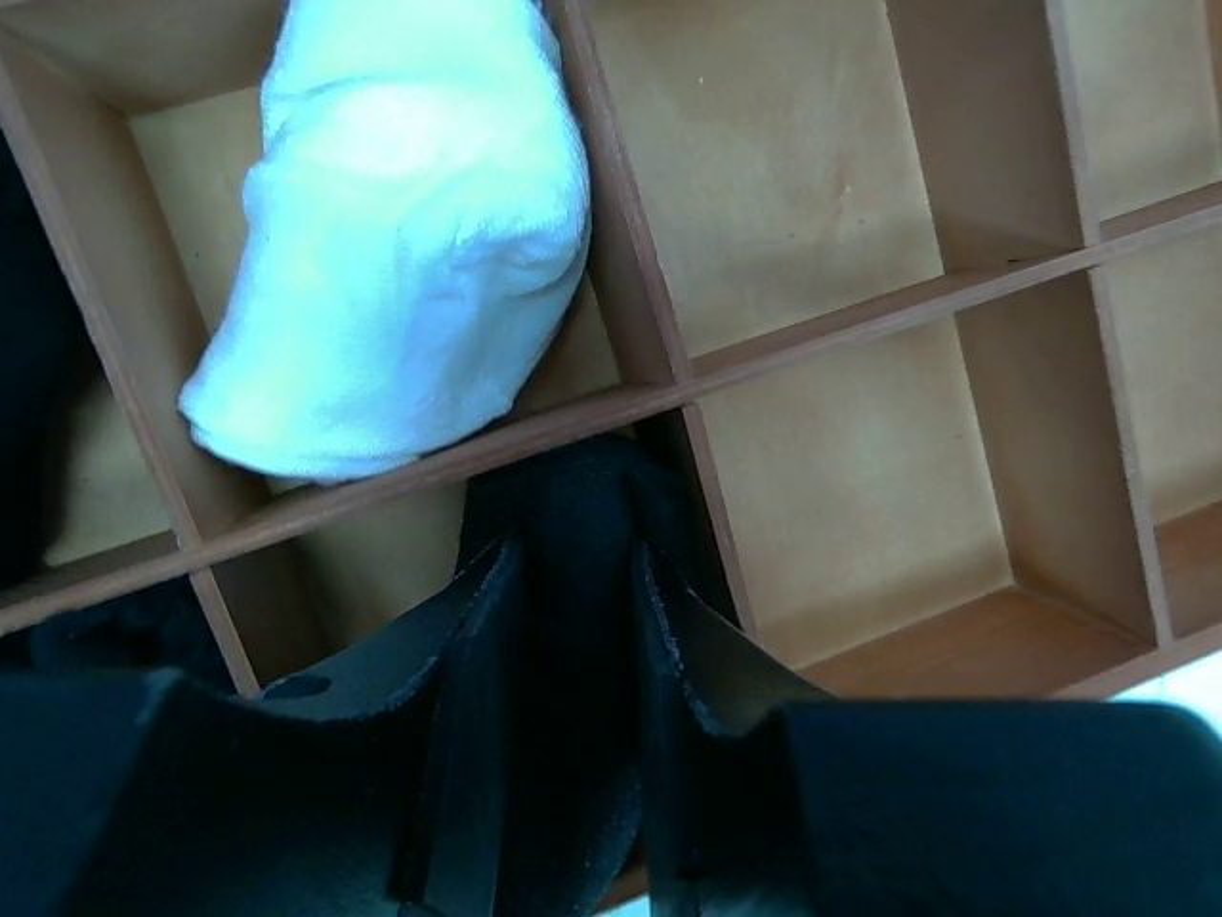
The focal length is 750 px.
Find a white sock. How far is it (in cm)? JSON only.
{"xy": [417, 191], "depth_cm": 11.7}
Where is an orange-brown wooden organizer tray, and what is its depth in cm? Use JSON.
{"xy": [957, 306], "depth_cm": 13.5}
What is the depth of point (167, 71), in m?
0.134
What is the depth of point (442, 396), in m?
0.136
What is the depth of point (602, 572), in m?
0.131
